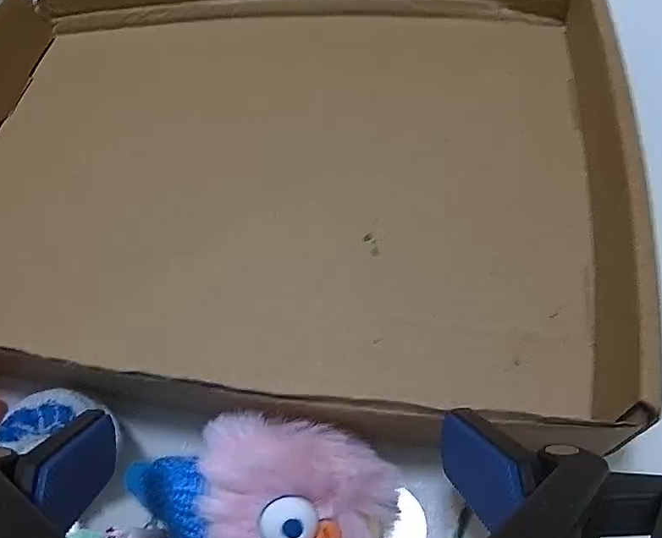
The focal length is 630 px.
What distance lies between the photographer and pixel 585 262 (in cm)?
25.0

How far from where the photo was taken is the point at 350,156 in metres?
0.29

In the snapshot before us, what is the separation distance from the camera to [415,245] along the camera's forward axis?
265 mm

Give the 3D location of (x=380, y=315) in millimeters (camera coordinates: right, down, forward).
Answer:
(20, 19, 251)

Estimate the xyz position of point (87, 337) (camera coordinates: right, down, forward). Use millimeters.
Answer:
(-107, 30, 261)

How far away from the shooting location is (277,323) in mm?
255

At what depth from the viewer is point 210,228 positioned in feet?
0.93

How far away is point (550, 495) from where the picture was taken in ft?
0.26

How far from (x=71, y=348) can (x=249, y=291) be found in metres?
0.08

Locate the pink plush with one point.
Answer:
(295,497)

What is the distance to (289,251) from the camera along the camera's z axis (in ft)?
0.89

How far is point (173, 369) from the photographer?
0.25 m
